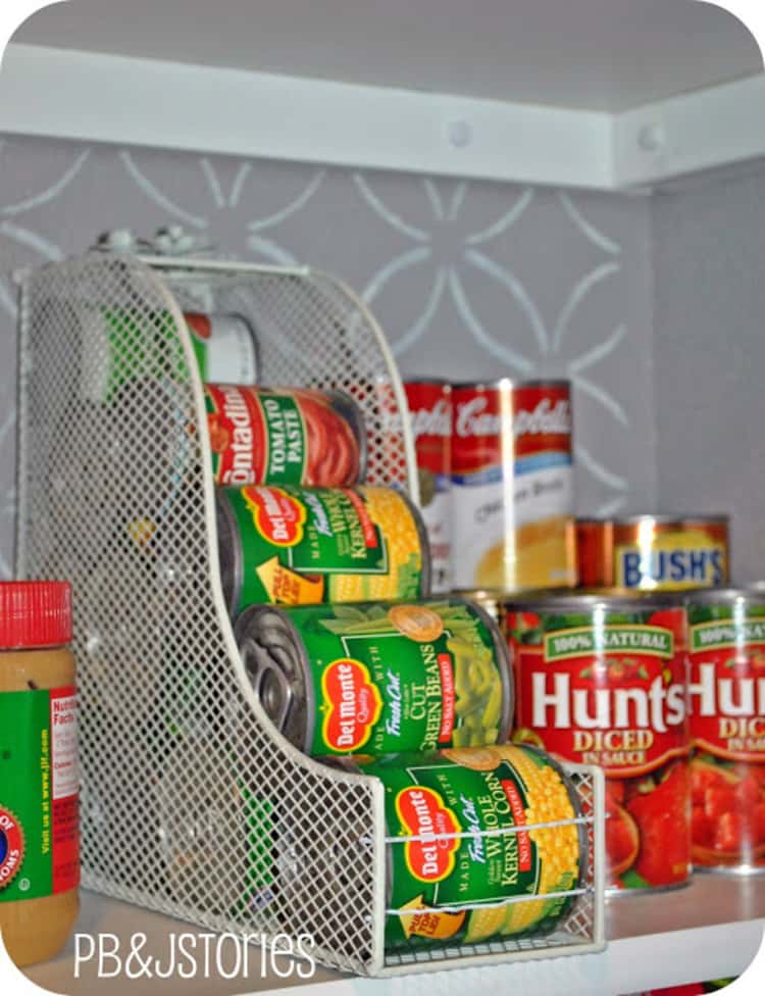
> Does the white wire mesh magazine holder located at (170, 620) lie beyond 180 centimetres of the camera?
no
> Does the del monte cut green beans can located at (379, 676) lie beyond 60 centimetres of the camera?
yes
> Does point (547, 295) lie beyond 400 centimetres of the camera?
no
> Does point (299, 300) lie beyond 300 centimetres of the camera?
no
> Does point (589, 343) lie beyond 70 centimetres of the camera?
yes
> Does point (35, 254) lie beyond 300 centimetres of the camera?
no
